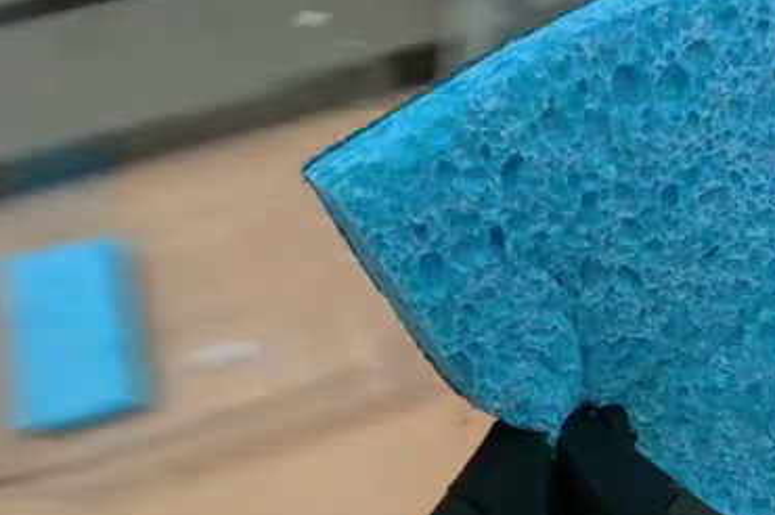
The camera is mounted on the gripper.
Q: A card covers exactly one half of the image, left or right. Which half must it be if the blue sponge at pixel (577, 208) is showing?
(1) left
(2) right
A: (1)
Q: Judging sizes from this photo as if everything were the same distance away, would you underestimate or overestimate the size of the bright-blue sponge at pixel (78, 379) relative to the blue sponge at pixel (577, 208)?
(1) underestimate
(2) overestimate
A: (1)
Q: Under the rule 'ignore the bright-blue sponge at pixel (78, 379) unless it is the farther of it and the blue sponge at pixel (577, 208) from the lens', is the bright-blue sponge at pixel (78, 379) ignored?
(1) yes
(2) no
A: (2)
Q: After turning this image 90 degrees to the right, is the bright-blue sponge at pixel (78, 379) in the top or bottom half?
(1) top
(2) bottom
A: (1)
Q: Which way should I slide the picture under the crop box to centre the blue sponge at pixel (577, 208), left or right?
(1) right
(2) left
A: (2)
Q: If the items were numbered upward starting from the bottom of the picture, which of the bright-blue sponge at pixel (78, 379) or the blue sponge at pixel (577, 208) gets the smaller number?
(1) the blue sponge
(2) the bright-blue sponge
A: (2)
